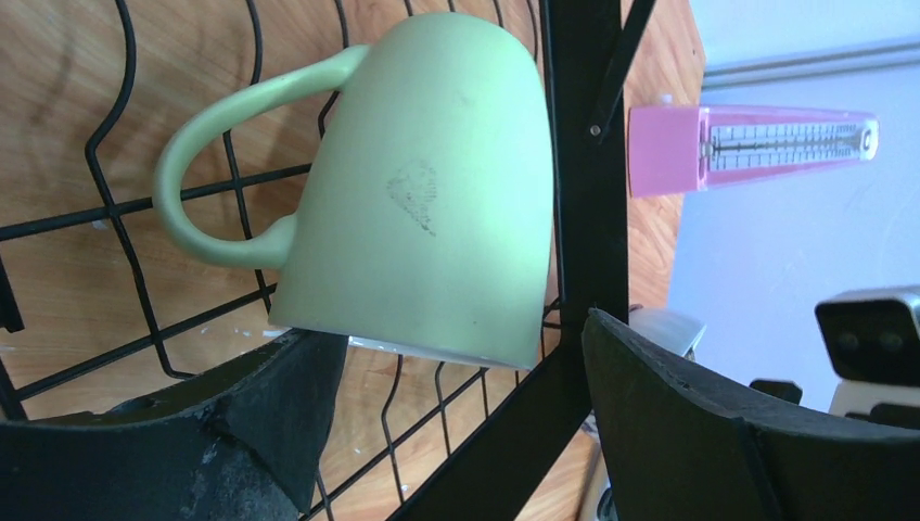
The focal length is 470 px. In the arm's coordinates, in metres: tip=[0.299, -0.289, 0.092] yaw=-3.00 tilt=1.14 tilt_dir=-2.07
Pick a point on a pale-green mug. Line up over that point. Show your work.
Pale-green mug: pixel (407, 250)
Spot straight below the gripper: (463, 319)
Gap right in the picture: about -0.032 m
Gap up in the picture: about 0.023 m
Picture right, in the arm's axes = (cos(yaw), sin(yaw)) = (cos(-3.00), sin(-3.00)) = (-0.990, -0.141)
Picture up, in the arm's axes = (-sin(yaw), cos(yaw)) = (0.141, -0.990)
Move = gap right * picture right + gap up * picture up = -0.032 * (-0.990, -0.141) + 0.023 * (0.141, -0.990) = (0.035, -0.018) m
Target = tip + move = (0.299, -0.289) + (0.035, -0.018) = (0.334, -0.307) m
Distance to move = sqrt(0.035^2 + (-0.018)^2) = 0.039 m
Lined up to begin with (within 0.02 m)? 0.039 >= 0.02, so no
